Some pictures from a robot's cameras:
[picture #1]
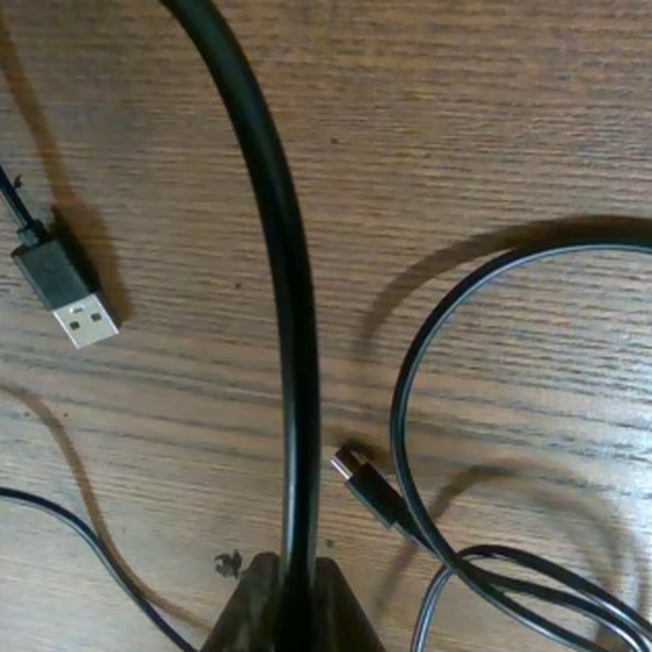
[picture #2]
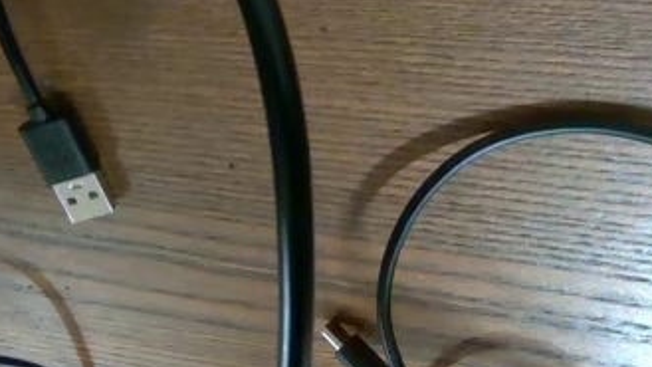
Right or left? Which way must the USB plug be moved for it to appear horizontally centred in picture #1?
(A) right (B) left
(A) right
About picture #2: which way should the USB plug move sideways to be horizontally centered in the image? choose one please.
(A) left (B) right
(B) right
